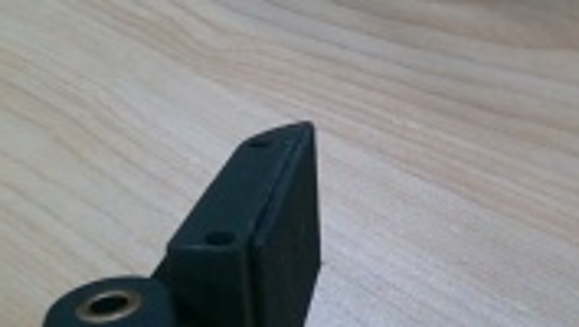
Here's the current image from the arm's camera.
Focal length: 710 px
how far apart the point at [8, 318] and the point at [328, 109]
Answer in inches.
roughly 3.5 in

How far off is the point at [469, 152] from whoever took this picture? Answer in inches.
roughly 7.1 in

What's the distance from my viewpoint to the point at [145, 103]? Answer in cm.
roughly 20.0 cm

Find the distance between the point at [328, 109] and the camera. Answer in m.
roughly 0.194 m

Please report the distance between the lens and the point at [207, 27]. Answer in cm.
roughly 22.0 cm

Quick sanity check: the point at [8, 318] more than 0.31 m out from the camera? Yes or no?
no

